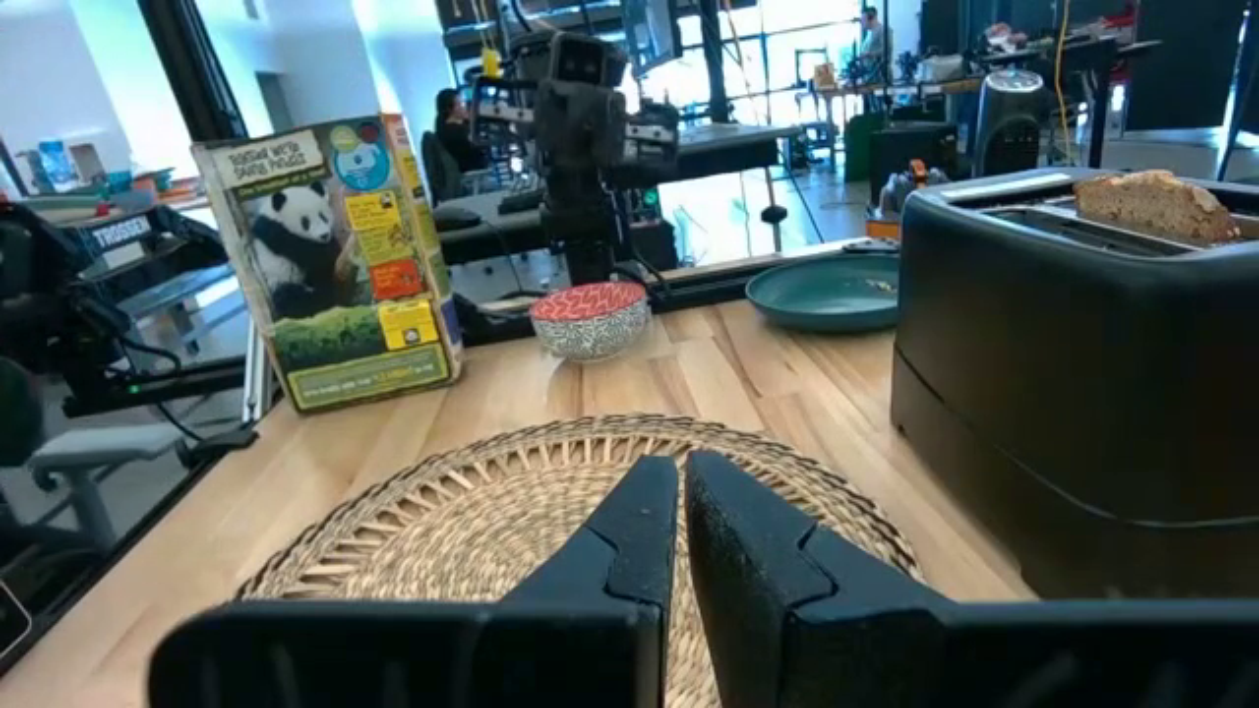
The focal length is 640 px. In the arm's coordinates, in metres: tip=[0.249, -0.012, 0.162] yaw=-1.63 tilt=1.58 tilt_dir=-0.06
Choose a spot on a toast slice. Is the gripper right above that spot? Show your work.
Toast slice: pixel (1155, 201)
Where the gripper would land: below the picture
Error right in the picture ≈ 0.219 m
Error up in the picture ≈ 0.182 m
Picture right, in the arm's axes = (cos(yaw), sin(yaw)) = (cos(-1.63), sin(-1.63)) = (-0.059, -0.998)
Picture up, in the arm's axes = (-sin(yaw), cos(yaw)) = (0.998, -0.059)
Move = error right × picture right + error up × picture up = 0.219 × (-0.059, -0.998) + 0.182 × (0.998, -0.059) = (0.169, -0.229) m
Target = tip + move = (0.249, -0.012) + (0.169, -0.229) = (0.418, -0.241) m
Distance to move = √(0.169² + (-0.229)²) = 0.285 m
Lined up (within 0.02 m)? 0.285 ≥ 0.02, so no
